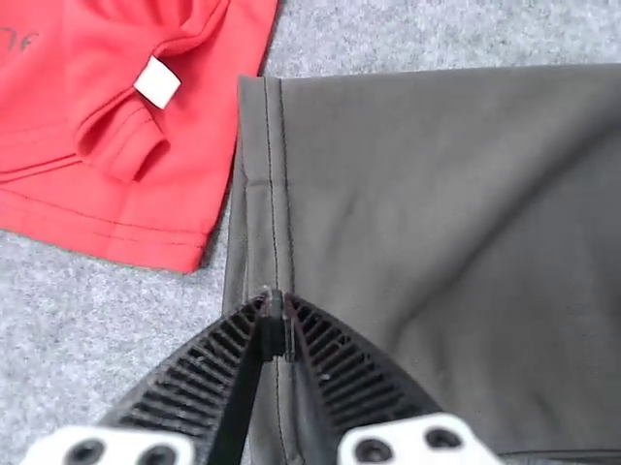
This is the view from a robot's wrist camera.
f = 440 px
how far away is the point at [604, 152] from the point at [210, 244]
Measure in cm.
about 16.6 cm
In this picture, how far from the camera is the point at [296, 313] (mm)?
about 116 mm
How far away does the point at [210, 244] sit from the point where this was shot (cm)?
about 19.5 cm
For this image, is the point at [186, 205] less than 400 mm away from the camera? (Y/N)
Y
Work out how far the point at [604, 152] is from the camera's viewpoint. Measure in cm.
about 17.6 cm
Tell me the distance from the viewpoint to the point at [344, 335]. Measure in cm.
about 10.5 cm
